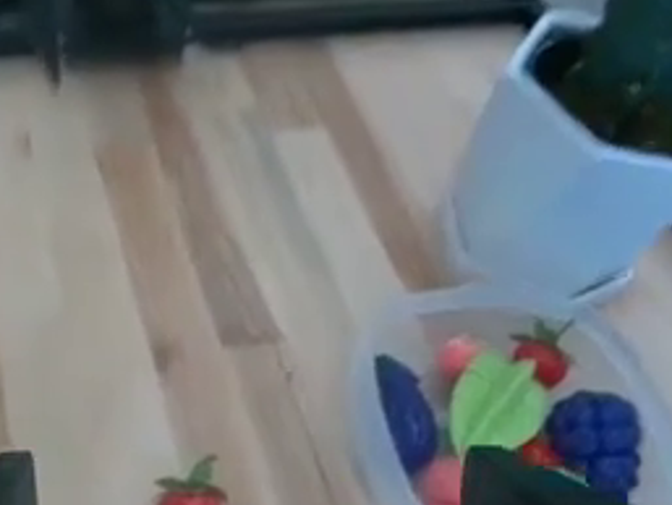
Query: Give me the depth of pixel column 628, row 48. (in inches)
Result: 19.3 in
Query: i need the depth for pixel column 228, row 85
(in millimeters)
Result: 670 mm
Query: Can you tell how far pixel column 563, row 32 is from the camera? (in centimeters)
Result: 55.8 cm
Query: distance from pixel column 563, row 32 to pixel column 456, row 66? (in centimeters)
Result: 20.0 cm
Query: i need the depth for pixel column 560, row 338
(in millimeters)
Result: 537 mm
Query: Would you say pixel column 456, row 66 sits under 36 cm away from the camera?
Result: no
